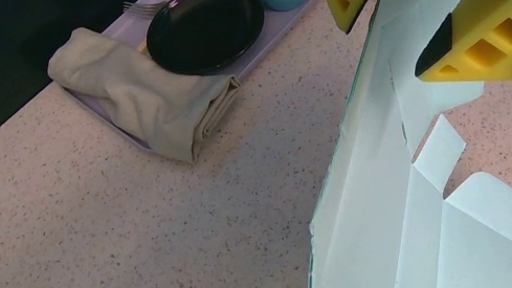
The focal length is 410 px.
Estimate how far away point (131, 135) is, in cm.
45.9
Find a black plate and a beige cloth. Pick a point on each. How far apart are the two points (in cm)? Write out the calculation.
Black plate: pixel (212, 23), depth ≈ 50.9 cm
Beige cloth: pixel (170, 110), depth ≈ 42.0 cm
Difference in the image plane ≈ 12.9 cm
Depth difference = 50.9 − 42.0 = 8.9 cm
Total distance = √(difference in the image plane² + depth difference²) = √(12.9² + 8.9²) = 15.7 cm
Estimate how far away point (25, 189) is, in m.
0.462
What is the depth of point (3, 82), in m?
0.492
